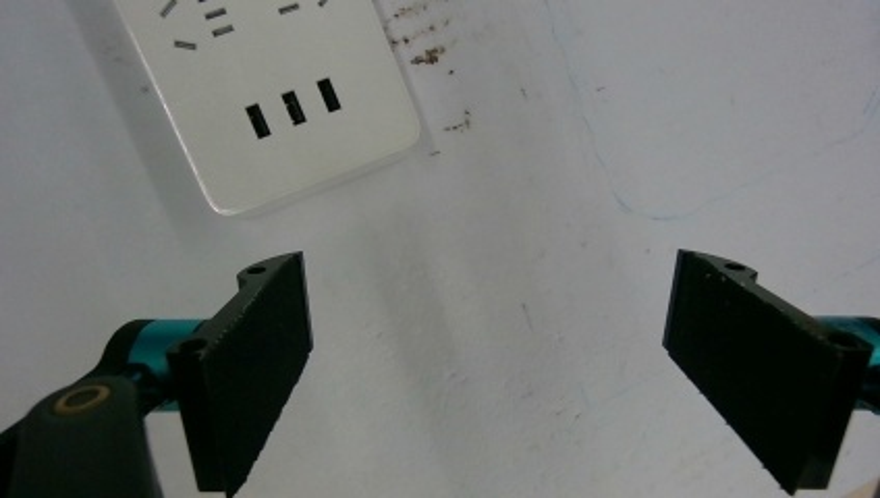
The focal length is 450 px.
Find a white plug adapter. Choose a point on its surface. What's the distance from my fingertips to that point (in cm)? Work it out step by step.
Where the fingertips would meet: pixel (475, 274), depth ≈ 11.2 cm
White plug adapter: pixel (277, 77), depth ≈ 16.6 cm
Ahead = object depth − fingertip depth = 16.6 − 11.2 = 5.4 cm
Right of the fingertips ≈ -6.9 cm
Down from the fingertips ≈ -7.0 cm
Total distance = √(ahead² + right² + down²) = √(5.4² + (-6.9)² + (-7.0)²) = 11.2 cm
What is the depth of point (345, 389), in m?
0.20
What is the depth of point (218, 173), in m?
0.17
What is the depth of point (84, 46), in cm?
18.0
